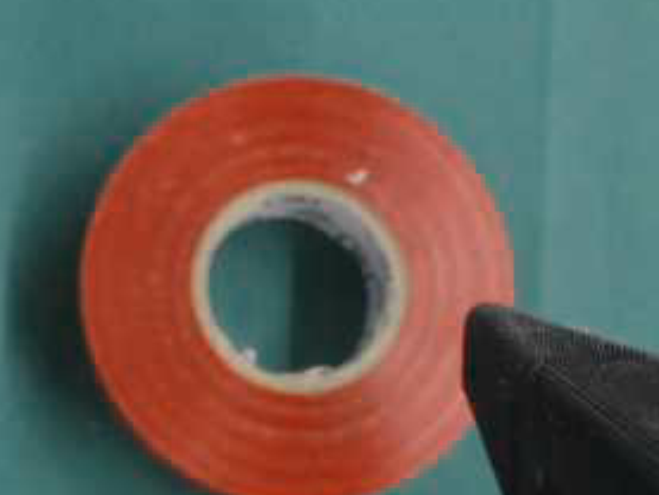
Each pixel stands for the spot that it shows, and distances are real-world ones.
the spot at column 129, row 360 ↔ the spot at column 24, row 136 distance:
4.9 centimeters
range to the spot at column 398, row 101:
28.4 centimeters
the spot at column 129, row 360 depth:
24.6 centimeters
the spot at column 24, row 136 depth (from camera):
26.8 centimeters
